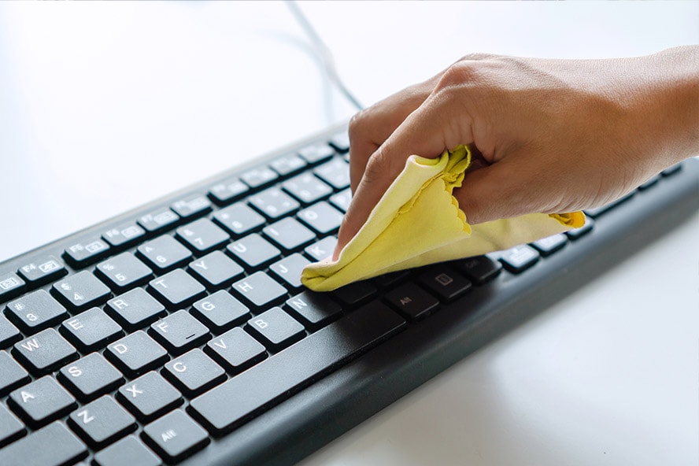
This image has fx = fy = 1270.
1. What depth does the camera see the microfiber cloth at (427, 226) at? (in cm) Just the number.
42.7
